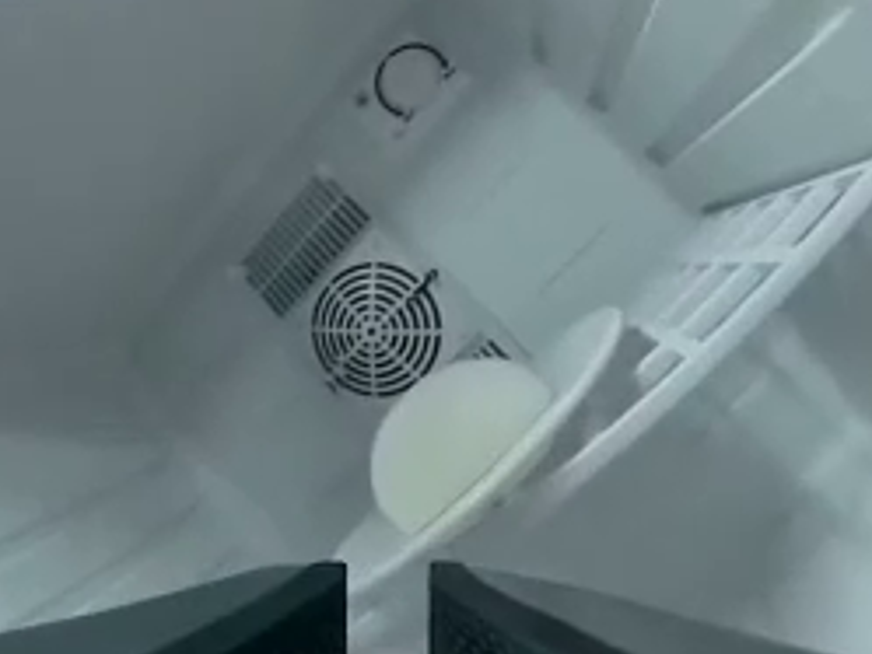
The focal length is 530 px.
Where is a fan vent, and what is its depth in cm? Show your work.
Pixel: (376, 327)
Edge pixels: (376, 260), (376, 396)
Size in the image = 396 - 260 = 136 px
Physical size: about 8.2 cm
Depth = focal length * physical size / size in the image = 530 * 8.2 / 136 = 32.0 cm
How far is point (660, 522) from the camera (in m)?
0.28
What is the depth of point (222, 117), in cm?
27.1
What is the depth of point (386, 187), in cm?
31.0
